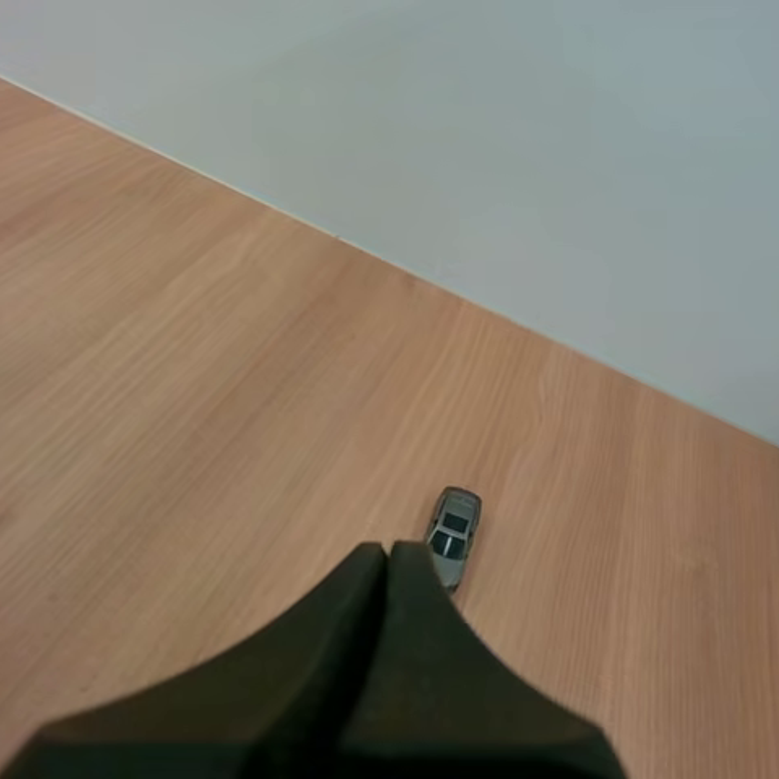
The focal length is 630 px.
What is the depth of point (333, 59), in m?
0.439
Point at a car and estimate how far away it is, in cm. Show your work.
Pixel: (456, 512)
Edge pixels: (427, 530), (470, 545)
Apparent span = √((470 - 427)² + (545 - 530)²) = 46 px
Physical span ≈ 2.5 cm
Depth = focal length · physical span / apparent span = 630 · 2.5 / 46 = 34.2 cm
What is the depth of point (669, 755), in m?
0.326
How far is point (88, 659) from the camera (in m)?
0.269
